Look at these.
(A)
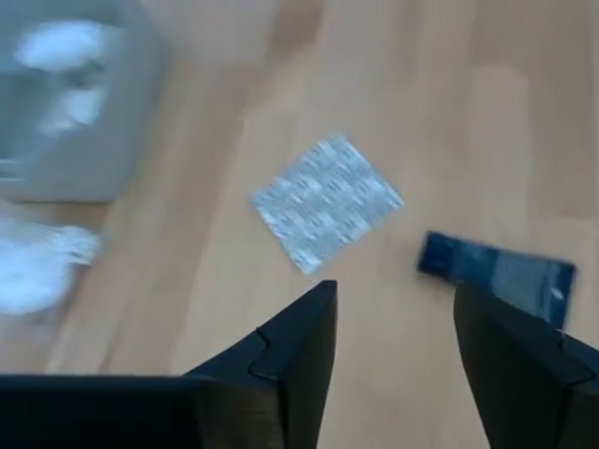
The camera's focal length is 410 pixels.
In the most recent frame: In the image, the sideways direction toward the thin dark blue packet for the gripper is right.
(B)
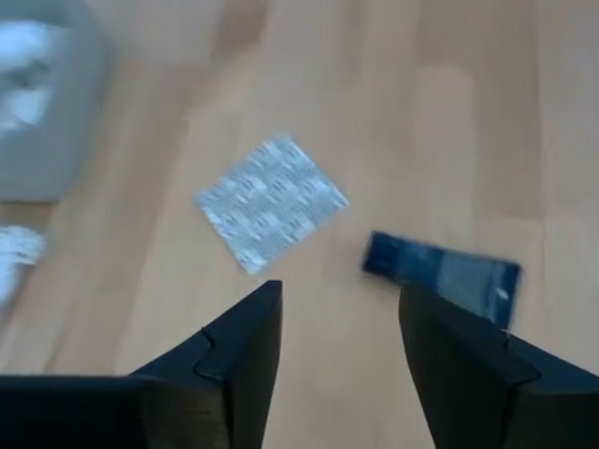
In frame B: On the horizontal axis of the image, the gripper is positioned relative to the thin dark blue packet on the left.
